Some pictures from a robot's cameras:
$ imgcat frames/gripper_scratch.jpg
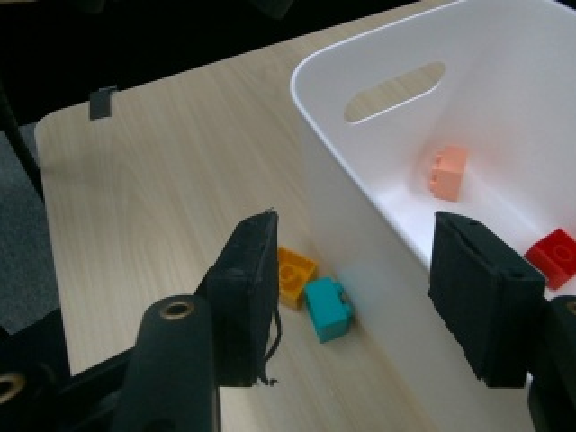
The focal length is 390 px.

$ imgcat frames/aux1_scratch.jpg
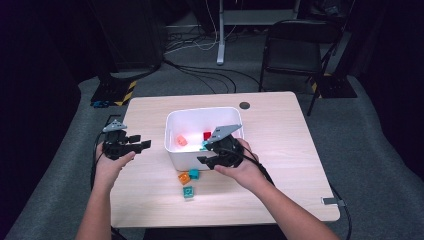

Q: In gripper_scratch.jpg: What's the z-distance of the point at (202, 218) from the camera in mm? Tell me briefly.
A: 335 mm, roughly.
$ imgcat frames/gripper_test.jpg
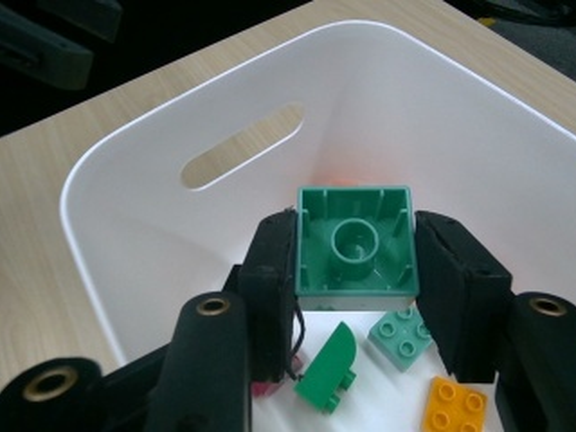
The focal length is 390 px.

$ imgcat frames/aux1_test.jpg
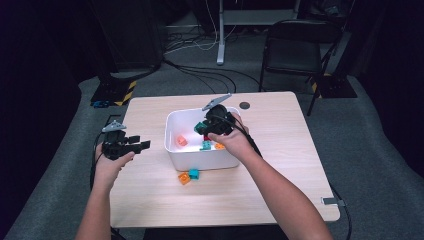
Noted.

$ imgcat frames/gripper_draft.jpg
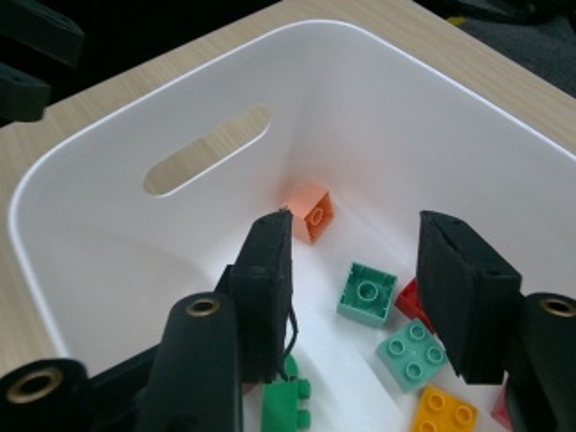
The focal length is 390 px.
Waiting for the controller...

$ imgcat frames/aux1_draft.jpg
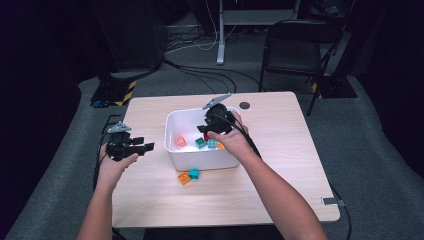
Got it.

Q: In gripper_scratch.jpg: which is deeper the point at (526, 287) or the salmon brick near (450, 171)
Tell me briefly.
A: The salmon brick near (450, 171) is further.
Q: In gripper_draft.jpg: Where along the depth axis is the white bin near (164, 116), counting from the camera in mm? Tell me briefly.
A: About 194 mm.
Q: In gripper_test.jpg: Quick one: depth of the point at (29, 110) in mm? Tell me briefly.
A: I'd say 613 mm.
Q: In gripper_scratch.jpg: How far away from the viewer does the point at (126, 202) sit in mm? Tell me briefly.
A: 351 mm.
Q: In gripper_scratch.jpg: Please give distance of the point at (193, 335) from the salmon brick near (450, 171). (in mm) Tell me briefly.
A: It's about 277 mm.
